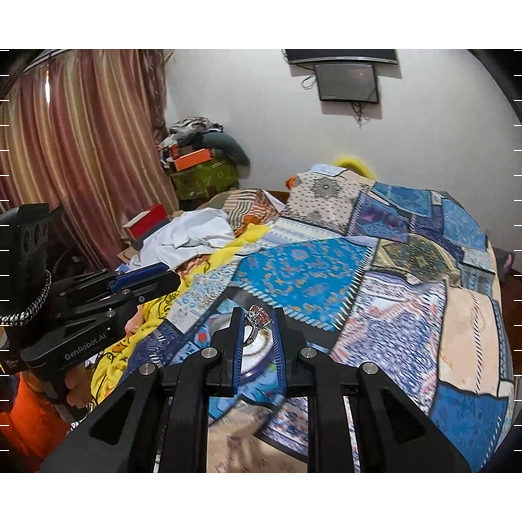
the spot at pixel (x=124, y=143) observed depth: 126.0 cm
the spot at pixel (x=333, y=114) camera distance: 100.7 cm
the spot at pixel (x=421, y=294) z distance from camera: 22.9 cm
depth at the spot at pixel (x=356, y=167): 118.0 cm
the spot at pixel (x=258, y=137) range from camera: 143.3 cm
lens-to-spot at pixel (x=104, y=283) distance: 14.6 cm
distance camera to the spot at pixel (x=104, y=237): 134.5 cm
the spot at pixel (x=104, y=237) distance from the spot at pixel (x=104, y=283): 166.2 cm
